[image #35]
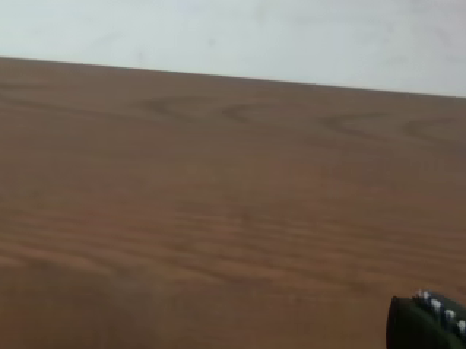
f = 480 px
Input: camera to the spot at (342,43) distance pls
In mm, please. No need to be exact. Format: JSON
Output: {"estimate_mm": 604}
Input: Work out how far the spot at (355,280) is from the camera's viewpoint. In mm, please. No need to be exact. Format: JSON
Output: {"estimate_mm": 348}
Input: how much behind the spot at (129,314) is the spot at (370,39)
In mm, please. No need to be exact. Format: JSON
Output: {"estimate_mm": 311}
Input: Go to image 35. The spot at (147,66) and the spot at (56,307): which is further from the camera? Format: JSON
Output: {"estimate": "spot at (147,66)"}
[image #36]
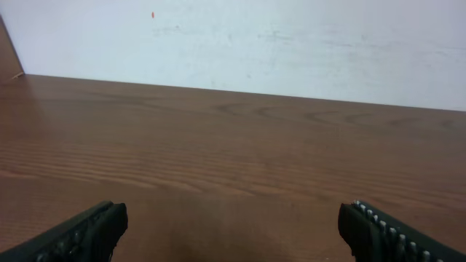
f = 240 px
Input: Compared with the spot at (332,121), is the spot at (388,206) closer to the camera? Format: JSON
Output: {"estimate": true}
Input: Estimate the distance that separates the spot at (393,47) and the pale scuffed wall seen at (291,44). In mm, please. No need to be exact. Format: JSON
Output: {"estimate_mm": 238}
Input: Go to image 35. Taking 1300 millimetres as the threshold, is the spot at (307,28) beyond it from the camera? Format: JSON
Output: {"estimate": false}
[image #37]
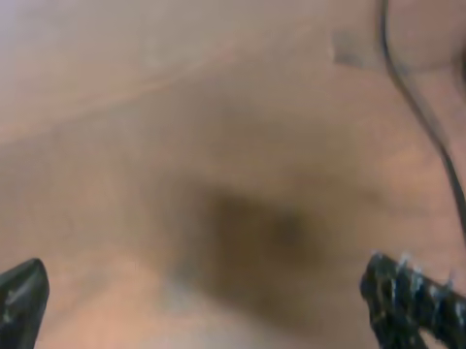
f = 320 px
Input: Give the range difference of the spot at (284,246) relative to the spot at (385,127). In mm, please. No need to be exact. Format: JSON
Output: {"estimate_mm": -41}
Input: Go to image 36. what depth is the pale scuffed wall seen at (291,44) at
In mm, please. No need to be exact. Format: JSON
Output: {"estimate_mm": 553}
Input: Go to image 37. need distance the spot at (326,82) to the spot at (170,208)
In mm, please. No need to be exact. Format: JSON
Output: {"estimate_mm": 189}
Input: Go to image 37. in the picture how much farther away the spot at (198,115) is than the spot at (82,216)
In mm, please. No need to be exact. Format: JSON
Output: {"estimate_mm": 40}
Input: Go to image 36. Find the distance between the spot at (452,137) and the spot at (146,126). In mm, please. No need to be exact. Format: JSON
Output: {"estimate_mm": 641}
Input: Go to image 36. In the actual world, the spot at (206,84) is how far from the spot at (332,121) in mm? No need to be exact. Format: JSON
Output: {"estimate_mm": 315}
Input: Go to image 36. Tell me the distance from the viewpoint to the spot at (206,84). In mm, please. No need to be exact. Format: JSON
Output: {"estimate_mm": 607}
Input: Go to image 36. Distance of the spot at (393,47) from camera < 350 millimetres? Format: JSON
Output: {"estimate": false}
